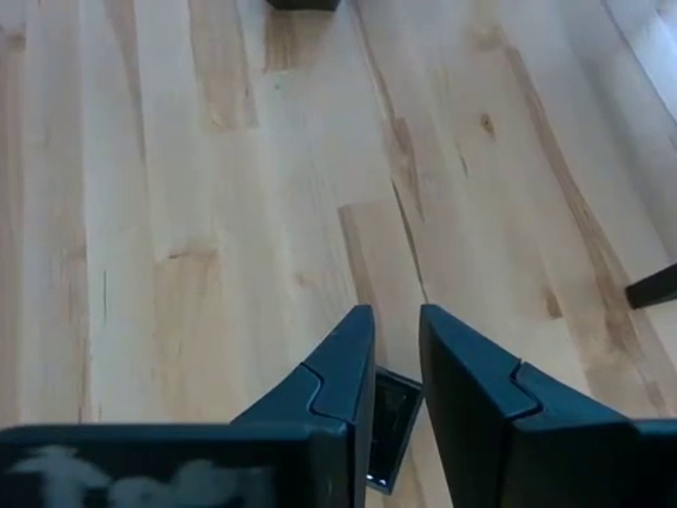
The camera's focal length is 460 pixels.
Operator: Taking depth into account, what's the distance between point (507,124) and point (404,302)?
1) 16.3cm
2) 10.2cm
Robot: 1)
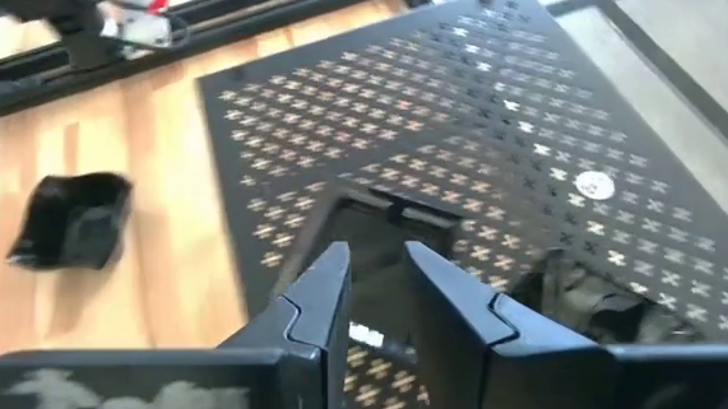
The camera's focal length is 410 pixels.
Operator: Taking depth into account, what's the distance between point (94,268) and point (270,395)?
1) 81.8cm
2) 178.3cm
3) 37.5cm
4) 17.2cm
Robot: 3)
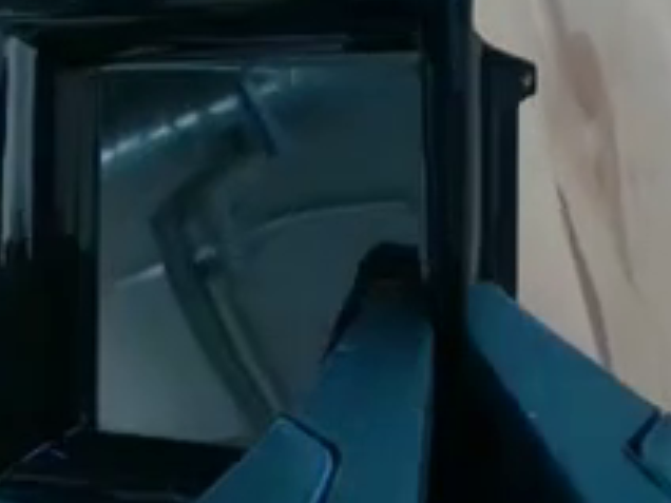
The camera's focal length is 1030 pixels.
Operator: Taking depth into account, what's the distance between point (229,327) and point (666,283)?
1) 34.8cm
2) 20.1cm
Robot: 2)
